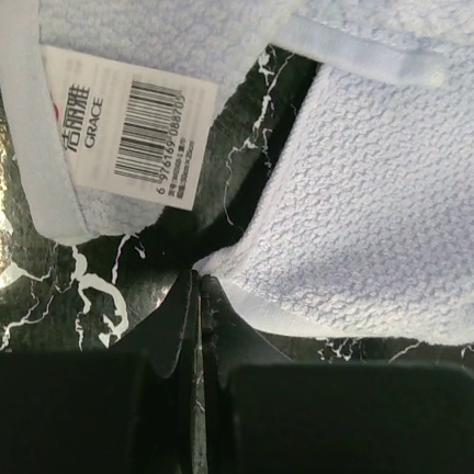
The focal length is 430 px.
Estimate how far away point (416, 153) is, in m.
0.15
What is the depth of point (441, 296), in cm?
15.9
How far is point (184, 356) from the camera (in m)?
0.08
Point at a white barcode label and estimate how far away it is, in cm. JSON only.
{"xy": [133, 122], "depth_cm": 13.4}
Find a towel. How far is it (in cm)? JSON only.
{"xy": [199, 21], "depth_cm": 12.5}
